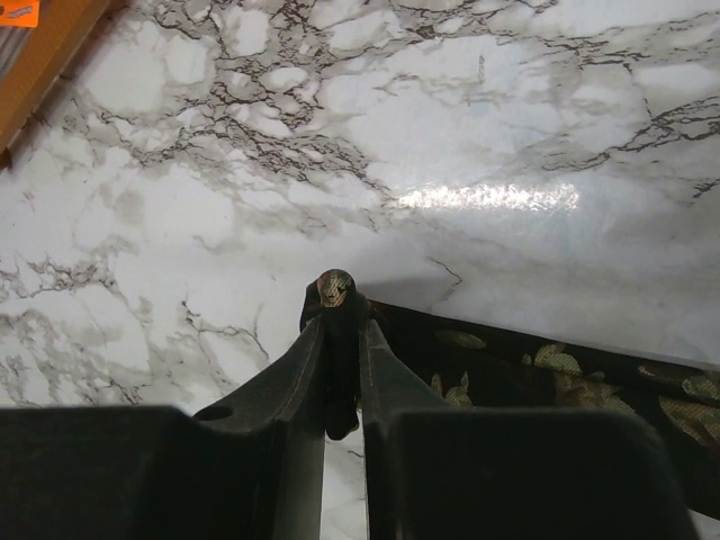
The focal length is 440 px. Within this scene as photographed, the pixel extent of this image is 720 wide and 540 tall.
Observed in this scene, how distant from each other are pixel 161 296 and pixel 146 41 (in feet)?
0.47

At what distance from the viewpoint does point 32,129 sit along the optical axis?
0.30 m

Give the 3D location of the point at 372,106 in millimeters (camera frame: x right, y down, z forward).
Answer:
(4, -71, 185)

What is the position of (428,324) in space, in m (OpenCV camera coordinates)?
(0.027, 0.020, 0.180)

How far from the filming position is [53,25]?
0.797 feet

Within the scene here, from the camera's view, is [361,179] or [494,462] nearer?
[494,462]

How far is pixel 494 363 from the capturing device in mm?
166

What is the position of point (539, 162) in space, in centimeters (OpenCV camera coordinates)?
(6.3, -4.0, 15.7)

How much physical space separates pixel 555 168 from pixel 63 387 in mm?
348

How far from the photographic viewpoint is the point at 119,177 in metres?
0.27

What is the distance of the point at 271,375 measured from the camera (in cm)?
9.6

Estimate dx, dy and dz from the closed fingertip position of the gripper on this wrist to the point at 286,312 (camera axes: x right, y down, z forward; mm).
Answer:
(-31, -1, 66)

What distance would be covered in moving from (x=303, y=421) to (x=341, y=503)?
0.494 feet

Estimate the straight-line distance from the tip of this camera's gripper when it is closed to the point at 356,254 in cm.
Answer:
5.4

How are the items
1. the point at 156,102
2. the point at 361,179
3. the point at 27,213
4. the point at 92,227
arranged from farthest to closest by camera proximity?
the point at 27,213, the point at 92,227, the point at 156,102, the point at 361,179

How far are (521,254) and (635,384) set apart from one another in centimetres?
5.7

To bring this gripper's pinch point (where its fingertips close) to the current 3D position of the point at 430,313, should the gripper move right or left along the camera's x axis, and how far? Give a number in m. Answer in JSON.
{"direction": "right", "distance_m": 0.034}

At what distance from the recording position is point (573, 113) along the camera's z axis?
0.15m

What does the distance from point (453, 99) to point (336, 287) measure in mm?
92

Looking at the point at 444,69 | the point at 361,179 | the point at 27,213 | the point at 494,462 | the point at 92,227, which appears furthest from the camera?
the point at 27,213

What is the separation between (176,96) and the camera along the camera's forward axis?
237 millimetres

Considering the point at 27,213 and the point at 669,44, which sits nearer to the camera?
the point at 669,44

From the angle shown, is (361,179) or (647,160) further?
(361,179)

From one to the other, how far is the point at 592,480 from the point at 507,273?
0.14 metres

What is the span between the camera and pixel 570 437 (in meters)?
0.03

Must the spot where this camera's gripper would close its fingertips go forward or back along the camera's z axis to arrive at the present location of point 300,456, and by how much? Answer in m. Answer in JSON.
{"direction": "back", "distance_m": 0.067}

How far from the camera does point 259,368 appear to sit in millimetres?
227
